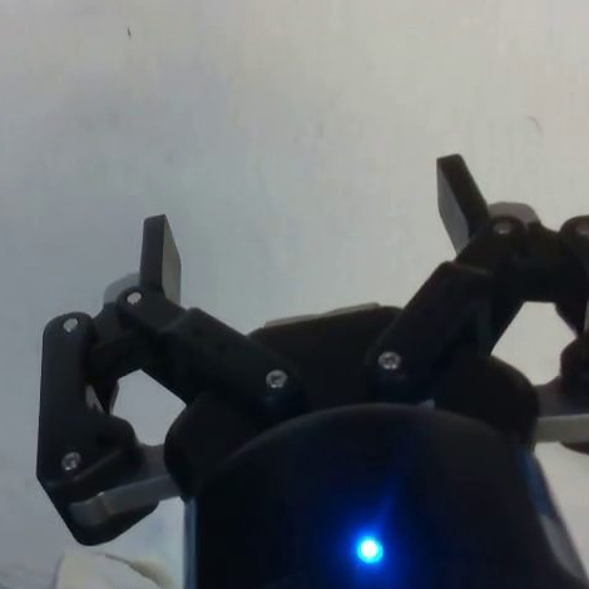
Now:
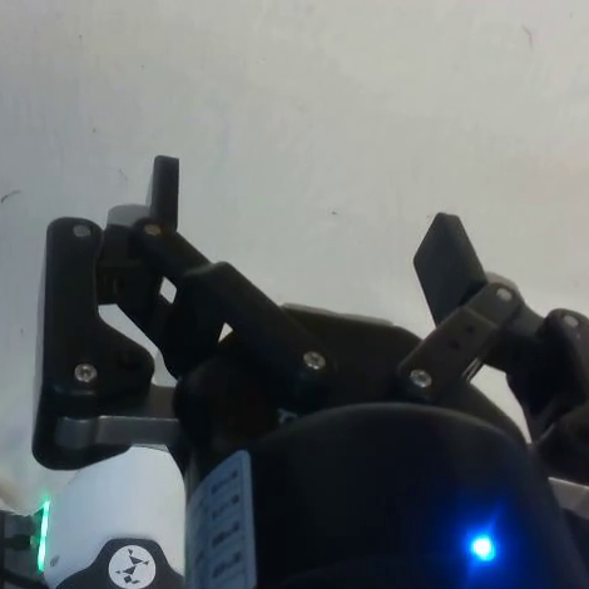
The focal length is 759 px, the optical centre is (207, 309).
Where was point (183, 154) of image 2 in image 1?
[237, 279]
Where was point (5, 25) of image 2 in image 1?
[66, 214]
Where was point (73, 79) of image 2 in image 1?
[129, 241]
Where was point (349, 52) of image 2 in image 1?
[360, 170]
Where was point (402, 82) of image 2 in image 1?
[420, 183]
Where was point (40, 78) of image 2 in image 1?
[103, 245]
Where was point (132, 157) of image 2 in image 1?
[194, 290]
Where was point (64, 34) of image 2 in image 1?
[113, 210]
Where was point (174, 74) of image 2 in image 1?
[211, 220]
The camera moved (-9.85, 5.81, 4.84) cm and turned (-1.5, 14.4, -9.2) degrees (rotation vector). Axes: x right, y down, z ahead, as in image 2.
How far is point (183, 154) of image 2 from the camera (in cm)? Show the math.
Same point in image 1: (237, 279)
Lens distortion: small
With the camera's turn undone = (237, 279) rotated by (1.5, -14.4, 9.2) degrees = (51, 248)
Shift in x = 51 − 183 = -132 px
Pixels from centre = 51 − 207 = -156 px
Depth = (focal length × move right − pixels from centre × move ahead) ÷ shift = (759 × (-9.85) − (-156) × 4.84) ÷ (-132) = (-7476.15 − (-755.04)) ÷ (-132) = -6721.11 ÷ (-132) = 50.9 cm
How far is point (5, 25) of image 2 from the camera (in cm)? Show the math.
Same point in image 1: (66, 214)
Lens distortion: small
With the camera's turn undone = (66, 214) rotated by (1.5, -14.4, 9.2) degrees = (-125, 146)
Shift in x = -125 − 5 = -130 px
Pixels from centre = -125 − 207 = -332 px
Depth = (focal length × move right − pixels from centre × move ahead) ÷ shift = (759 × (-9.85) − (-332) × 4.84) ÷ (-130) = (-7476.15 − (-1606.88)) ÷ (-130) = -5869.27 ÷ (-130) = 45.1 cm
